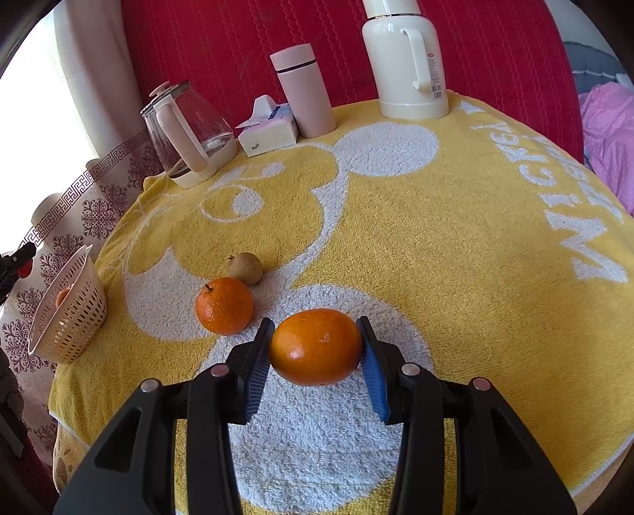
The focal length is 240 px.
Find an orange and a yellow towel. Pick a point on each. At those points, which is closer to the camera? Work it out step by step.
Orange: at (316, 346), depth ≈ 9.0 cm
Yellow towel: at (483, 252), depth ≈ 13.7 cm
Compare the depths: 9.0 < 13.7
Closer: orange
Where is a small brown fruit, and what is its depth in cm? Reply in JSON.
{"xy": [245, 267], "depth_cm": 17.0}
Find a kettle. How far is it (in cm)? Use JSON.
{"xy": [194, 142], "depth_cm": 31.1}
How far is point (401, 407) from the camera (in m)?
0.063
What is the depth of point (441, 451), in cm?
4.1
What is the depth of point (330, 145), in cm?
29.8
